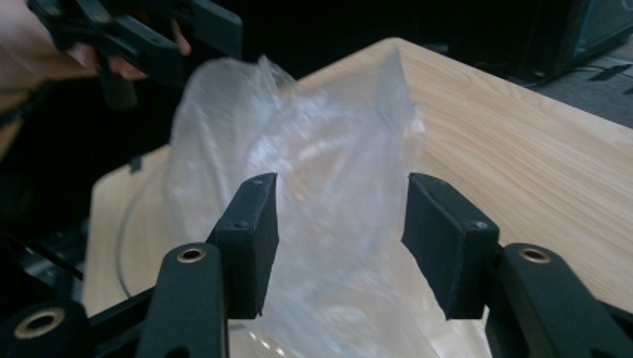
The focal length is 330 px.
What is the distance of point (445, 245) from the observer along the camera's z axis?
74 millimetres

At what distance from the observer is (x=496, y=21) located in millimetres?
1246

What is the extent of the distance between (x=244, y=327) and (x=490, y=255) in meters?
0.267

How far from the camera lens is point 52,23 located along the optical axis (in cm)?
17.3

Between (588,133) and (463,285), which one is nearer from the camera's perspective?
(463,285)

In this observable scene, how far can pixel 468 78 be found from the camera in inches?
18.38

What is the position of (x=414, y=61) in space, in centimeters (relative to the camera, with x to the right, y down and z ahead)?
(16.4, -19.4, 53.7)

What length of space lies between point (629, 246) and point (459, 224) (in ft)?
0.951

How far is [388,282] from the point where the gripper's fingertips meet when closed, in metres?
0.201

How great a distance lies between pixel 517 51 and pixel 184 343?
155.1cm

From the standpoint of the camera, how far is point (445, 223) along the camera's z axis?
0.244 ft

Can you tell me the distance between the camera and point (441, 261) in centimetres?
7.6

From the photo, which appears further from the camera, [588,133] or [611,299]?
[588,133]

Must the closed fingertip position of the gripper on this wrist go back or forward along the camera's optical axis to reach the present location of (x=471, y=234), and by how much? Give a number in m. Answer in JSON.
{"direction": "back", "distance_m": 0.045}

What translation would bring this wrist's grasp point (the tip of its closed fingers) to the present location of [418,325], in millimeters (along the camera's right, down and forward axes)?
(73, 110, 143)

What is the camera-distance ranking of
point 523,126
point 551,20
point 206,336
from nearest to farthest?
1. point 206,336
2. point 523,126
3. point 551,20

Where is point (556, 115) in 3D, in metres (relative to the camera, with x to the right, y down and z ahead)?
(0.279, -0.073, 0.374)

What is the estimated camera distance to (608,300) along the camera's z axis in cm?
23.5

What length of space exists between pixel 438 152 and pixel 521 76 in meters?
1.249

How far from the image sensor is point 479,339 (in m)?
0.238

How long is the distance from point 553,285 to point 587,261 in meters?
0.271

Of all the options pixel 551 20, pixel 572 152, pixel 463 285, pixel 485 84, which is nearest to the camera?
pixel 463 285

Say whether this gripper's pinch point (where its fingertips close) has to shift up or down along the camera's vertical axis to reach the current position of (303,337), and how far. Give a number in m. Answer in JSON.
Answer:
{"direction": "down", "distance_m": 0.124}

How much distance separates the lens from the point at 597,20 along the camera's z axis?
1.220 meters

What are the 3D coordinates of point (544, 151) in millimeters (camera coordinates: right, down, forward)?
(243, -29, 343)

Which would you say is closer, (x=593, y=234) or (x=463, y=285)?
(x=463, y=285)

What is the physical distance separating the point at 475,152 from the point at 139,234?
0.424 m
